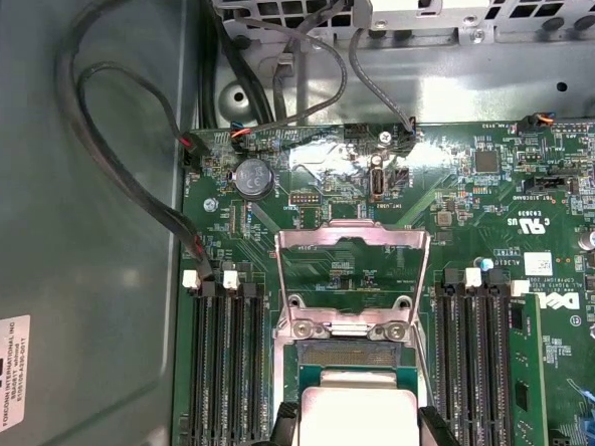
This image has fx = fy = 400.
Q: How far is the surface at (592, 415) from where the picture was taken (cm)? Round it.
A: Close to 18 cm.
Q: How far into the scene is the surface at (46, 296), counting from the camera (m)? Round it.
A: Approximately 0.12 m.
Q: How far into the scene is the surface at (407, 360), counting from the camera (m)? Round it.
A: I'd say 0.20 m.
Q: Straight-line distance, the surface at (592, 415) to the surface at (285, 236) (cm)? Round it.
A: approx 17 cm
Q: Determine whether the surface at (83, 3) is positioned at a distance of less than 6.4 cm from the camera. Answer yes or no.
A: no
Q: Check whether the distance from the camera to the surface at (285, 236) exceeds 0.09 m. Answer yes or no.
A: yes
